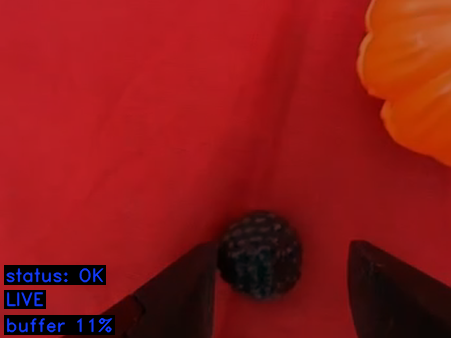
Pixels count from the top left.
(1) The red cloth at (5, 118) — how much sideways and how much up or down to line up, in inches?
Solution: Adjust 2.9 inches to the left and 1.3 inches up.
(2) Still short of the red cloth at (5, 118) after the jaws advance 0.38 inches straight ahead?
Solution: Yes.
